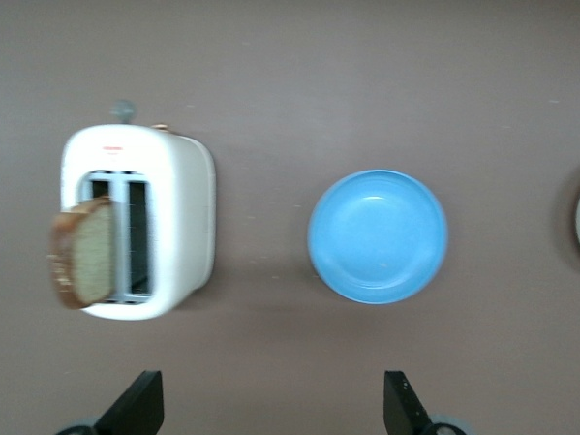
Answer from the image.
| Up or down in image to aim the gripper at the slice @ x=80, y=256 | up |
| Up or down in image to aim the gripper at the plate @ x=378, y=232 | up |
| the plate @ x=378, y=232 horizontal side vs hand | right |
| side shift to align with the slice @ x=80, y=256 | 20.1 cm to the left |
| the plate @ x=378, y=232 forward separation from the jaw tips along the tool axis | 40.2 cm |
